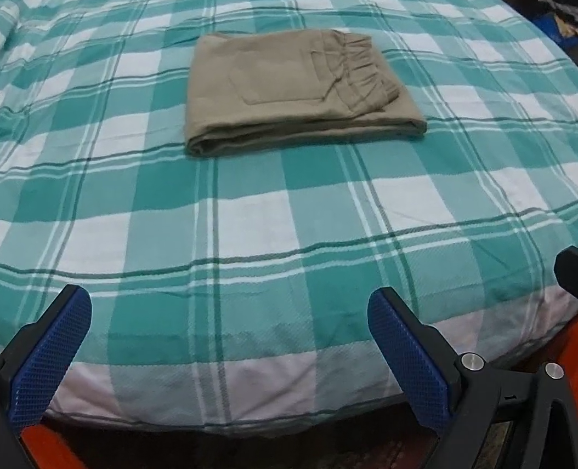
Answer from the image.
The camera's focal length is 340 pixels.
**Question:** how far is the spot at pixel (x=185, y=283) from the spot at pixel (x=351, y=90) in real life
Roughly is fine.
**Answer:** Around 12 inches, point to point.

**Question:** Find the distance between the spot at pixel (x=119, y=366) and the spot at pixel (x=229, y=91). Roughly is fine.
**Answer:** Estimated: 13 inches.

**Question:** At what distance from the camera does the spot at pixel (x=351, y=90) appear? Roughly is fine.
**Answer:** The camera is 16 inches from the spot at pixel (x=351, y=90).

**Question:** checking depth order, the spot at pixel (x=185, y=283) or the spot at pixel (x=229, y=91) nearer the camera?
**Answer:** The spot at pixel (x=185, y=283) is in front.

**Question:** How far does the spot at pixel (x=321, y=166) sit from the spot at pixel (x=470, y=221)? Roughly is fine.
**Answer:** Close to 7 inches.

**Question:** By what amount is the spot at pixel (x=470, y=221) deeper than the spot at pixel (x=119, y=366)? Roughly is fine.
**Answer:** Roughly 3 inches farther from the camera.

